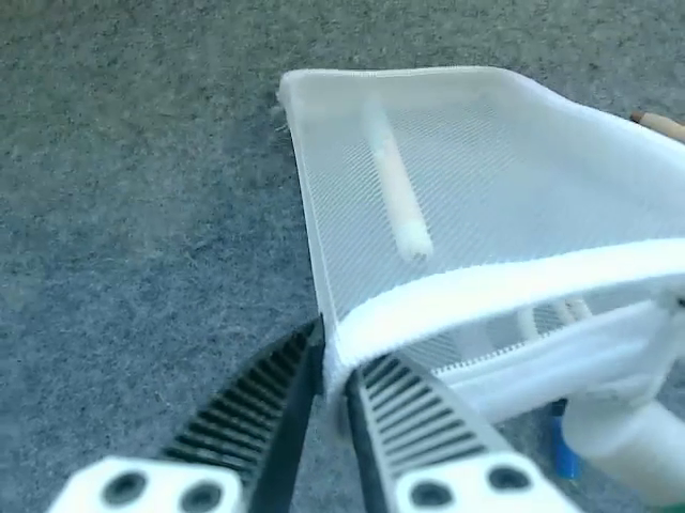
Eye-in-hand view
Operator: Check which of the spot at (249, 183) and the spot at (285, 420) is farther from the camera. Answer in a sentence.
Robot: Between the spot at (249, 183) and the spot at (285, 420), the more distant from the lens is the spot at (249, 183).
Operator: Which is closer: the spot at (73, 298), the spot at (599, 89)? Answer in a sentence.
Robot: In this photo, of the spot at (73, 298) and the spot at (599, 89), the one closer to the camera is the spot at (73, 298).
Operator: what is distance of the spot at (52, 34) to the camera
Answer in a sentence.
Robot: The camera sees the spot at (52, 34) at a depth of 329mm.
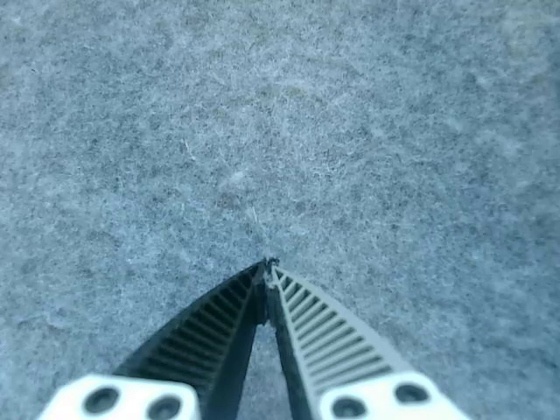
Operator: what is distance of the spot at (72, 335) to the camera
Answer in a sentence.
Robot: The camera sees the spot at (72, 335) at a depth of 147mm.
